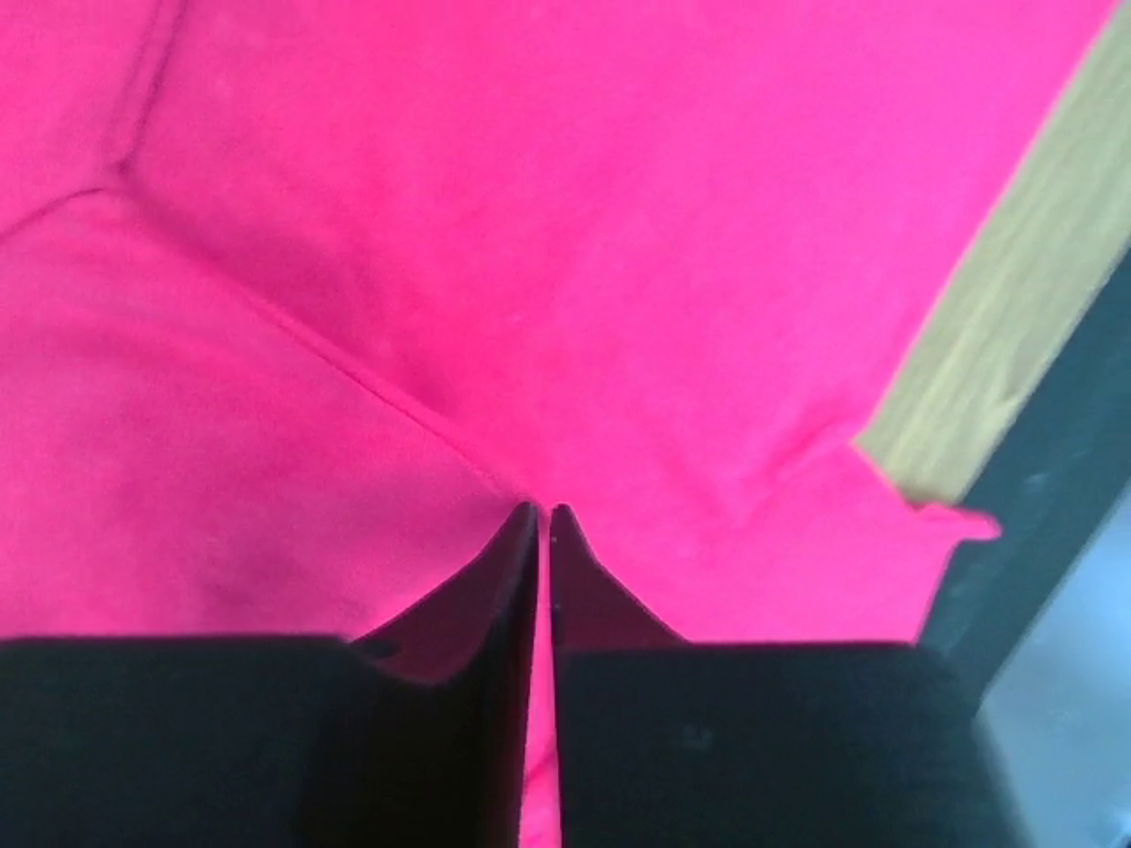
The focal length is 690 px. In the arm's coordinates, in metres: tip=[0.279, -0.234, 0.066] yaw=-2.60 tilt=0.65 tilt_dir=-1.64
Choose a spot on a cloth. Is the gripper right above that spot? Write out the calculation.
Cloth: at (363, 278)
Going straight down, the gripper lands at: (475, 431)
Error right in the image ≈ -0.026 m
Error up in the image ≈ 0.045 m
Image right, in the arm's axes = (cos(yaw), sin(yaw)) = (cos(-2.60), sin(-2.60)) = (-0.857, -0.516)
Image up, in the arm's axes = (-sin(yaw), cos(yaw)) = (0.516, -0.857)
Move = error right · image right + error up · image up = -0.026 · (-0.857, -0.516) + 0.045 · (0.516, -0.857) = (0.046, -0.025) m
New position = tip + move = (0.279, -0.234) + (0.046, -0.025) = (0.325, -0.259) m
Length of the move = √(0.046² + (-0.025)²) = 0.052 m
Lined up (within 0.02 m)? 0.052 ≥ 0.02, so no
